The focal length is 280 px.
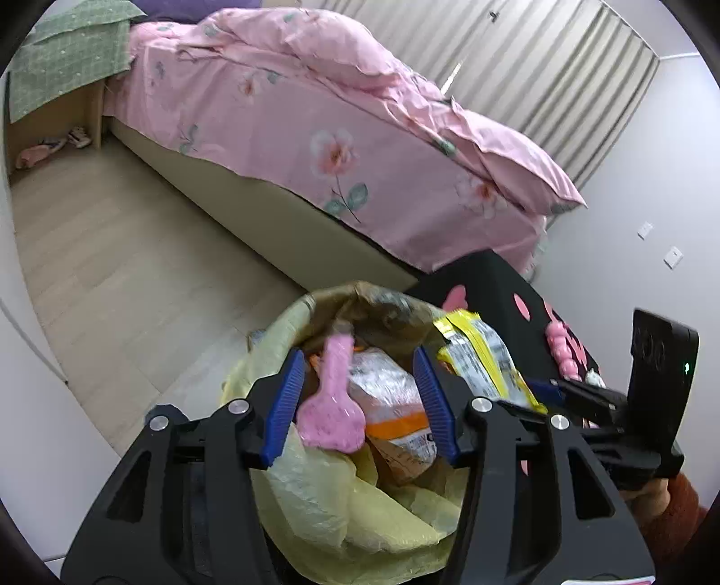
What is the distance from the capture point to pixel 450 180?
0.48 meters

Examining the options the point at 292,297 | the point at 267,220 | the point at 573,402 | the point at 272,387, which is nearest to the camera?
the point at 272,387

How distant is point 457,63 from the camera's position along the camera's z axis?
1.52 metres

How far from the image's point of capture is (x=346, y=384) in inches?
7.46

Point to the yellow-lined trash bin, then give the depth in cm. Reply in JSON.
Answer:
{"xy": [287, 324], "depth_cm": 17.4}

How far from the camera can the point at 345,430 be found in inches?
6.75

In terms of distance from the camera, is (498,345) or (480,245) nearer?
(498,345)

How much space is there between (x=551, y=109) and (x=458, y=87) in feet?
2.56

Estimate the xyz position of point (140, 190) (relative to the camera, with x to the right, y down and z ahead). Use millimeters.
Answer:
(-836, -375, 779)

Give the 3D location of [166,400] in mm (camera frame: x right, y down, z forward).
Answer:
(-435, 260, 484)

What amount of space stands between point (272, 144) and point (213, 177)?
0.859 feet

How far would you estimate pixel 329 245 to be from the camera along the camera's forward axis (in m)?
0.67

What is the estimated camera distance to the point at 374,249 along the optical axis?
63.4 centimetres

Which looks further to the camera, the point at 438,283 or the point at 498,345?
the point at 438,283

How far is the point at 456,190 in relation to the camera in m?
0.49

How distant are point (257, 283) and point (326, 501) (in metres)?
0.75

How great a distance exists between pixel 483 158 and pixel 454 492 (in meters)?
0.51

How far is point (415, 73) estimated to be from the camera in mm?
663
